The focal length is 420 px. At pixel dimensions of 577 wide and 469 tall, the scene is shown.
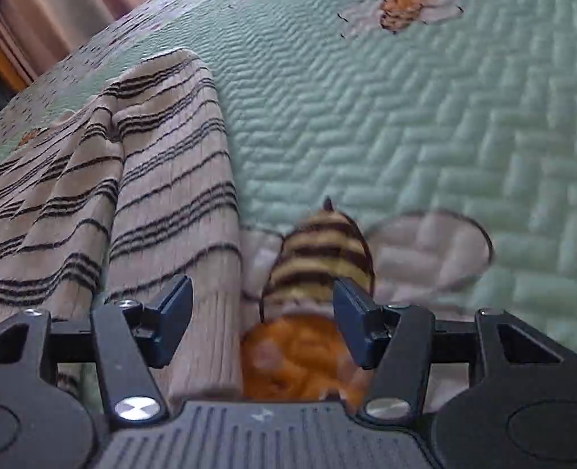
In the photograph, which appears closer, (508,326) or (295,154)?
(508,326)

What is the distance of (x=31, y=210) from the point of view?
41.4cm

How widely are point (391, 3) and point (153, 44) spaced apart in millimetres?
550

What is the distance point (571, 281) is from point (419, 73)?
183 mm

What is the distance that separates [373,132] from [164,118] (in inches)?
8.85

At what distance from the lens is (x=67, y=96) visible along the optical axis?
863 millimetres

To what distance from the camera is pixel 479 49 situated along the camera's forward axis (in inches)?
9.90

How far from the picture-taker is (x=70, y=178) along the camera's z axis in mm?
363

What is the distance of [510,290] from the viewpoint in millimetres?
146

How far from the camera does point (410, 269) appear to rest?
0.176 m

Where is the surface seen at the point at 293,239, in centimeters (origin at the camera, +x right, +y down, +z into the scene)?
(0.3, 0.3, 22.0)

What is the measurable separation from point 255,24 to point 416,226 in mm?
435

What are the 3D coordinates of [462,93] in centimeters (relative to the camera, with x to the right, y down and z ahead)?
(10.7, -8.2, 23.2)

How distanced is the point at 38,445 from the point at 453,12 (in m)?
0.374

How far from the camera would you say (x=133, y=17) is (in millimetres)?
1206

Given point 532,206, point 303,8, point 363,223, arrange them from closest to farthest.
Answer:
point 532,206 < point 363,223 < point 303,8

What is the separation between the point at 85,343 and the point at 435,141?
7.73 inches

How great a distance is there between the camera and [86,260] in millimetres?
275

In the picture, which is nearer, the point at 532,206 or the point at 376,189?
the point at 532,206

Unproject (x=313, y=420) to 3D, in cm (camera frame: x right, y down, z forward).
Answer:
(0.4, 2.7, 5.8)

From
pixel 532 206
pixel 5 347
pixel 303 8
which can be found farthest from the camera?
pixel 303 8

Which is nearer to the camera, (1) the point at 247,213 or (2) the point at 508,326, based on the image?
(2) the point at 508,326

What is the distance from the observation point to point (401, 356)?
3.01 inches
